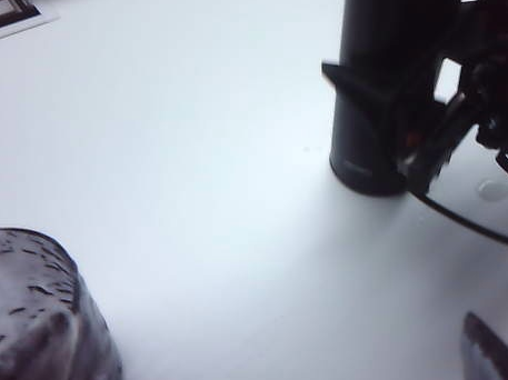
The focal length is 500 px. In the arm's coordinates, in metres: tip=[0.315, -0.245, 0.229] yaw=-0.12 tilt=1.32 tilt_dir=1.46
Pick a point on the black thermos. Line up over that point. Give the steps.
Black thermos: at (390, 29)
Going straight down, the gripper lands: below the image
Error right in the image ≈ 0.047 m
Error up in the image ≈ 0.183 m
Image right, in the arm's axes = (cos(yaw), sin(yaw)) = (cos(-0.12), sin(-0.12)) = (0.993, -0.120)
Image up, in the arm's axes = (-sin(yaw), cos(yaw)) = (0.120, 0.993)
Move = error right · image right + error up · image up = 0.047 · (0.993, -0.120) + 0.183 · (0.120, 0.993) = (0.069, 0.176) m
New position = tip + move = (0.315, -0.245) + (0.069, 0.176) = (0.384, -0.069) m
Length of the move = √(0.069² + 0.176²) = 0.189 m
Lined up already (within 0.02 m)? 0.189 ≥ 0.02, so no
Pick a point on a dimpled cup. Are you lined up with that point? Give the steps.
Dimpled cup: at (23, 318)
Going straight down, the gripper lands: below the image
Error right in the image ≈ -0.104 m
Error up in the image ≈ 0.051 m
Image right, in the arm's axes = (cos(yaw), sin(yaw)) = (cos(-0.12), sin(-0.12)) = (0.993, -0.120)
Image up, in the arm's axes = (-sin(yaw), cos(yaw)) = (0.120, 0.993)
Move = error right · image right + error up · image up = -0.104 · (0.993, -0.120) + 0.051 · (0.120, 0.993) = (-0.097, 0.063) m
New position = tip + move = (0.315, -0.245) + (-0.097, 0.063) = (0.218, -0.182) m
Length of the move = √((-0.097)² + 0.063²) = 0.116 m
Lined up (within 0.02 m)? 0.116 ≥ 0.02, so no
